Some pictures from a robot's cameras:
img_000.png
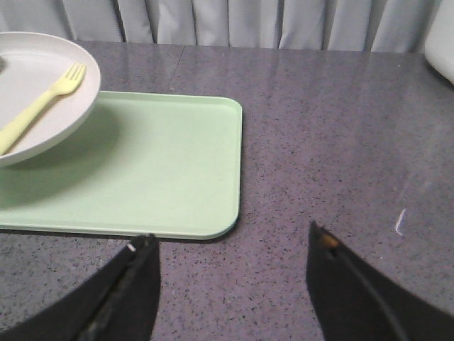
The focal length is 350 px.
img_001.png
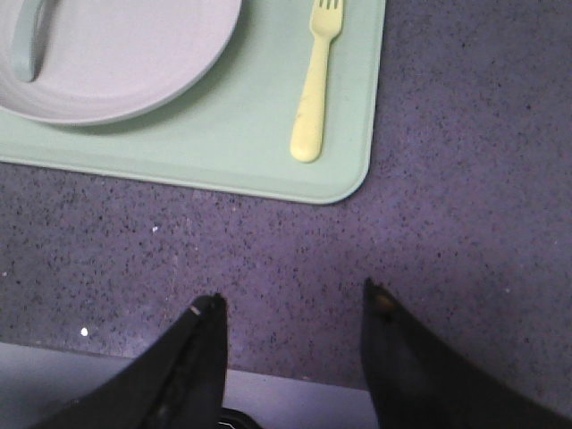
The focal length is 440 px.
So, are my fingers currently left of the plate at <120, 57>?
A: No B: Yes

A

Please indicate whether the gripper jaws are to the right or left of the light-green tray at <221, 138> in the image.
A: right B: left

A

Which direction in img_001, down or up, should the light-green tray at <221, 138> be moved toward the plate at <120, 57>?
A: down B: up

B

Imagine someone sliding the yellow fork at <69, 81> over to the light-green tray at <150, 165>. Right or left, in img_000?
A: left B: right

B

